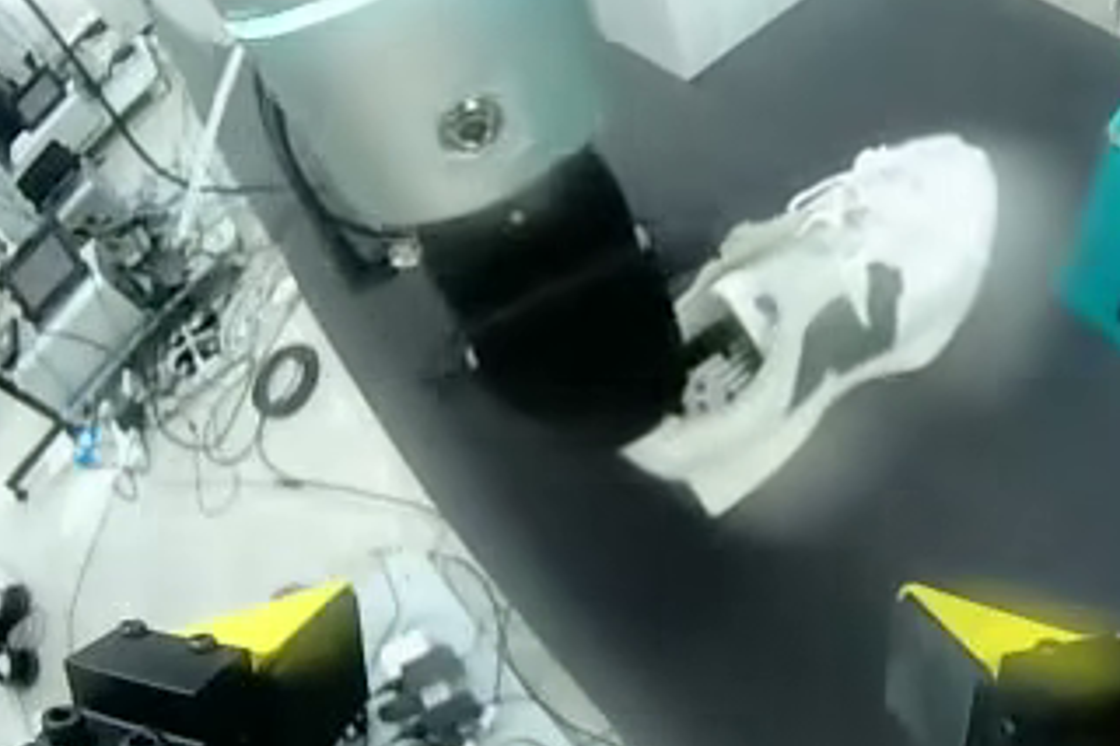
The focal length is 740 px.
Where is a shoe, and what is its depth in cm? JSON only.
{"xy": [838, 306], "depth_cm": 37.8}
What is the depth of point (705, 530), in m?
0.442
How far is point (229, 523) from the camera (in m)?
1.461
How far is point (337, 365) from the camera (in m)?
1.600
